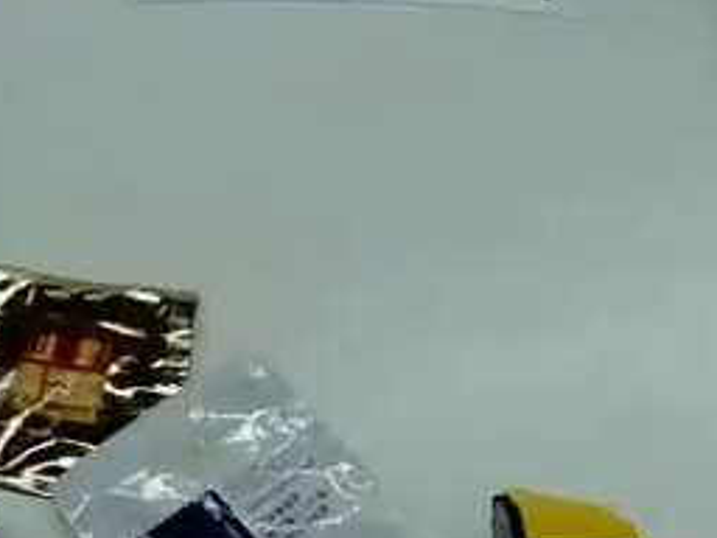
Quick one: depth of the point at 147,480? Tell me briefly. The distance between the lens and the point at 147,480 is 12.7cm.
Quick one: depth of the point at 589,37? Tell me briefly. The distance between the lens and the point at 589,37 is 33.8cm.
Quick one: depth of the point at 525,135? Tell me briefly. The distance between the lens and the point at 525,135 is 24.7cm.
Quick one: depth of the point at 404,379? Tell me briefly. The distance between the lens and the point at 404,379 is 16.2cm.
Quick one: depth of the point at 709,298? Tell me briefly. The distance between the lens and the point at 709,298 is 21.5cm.
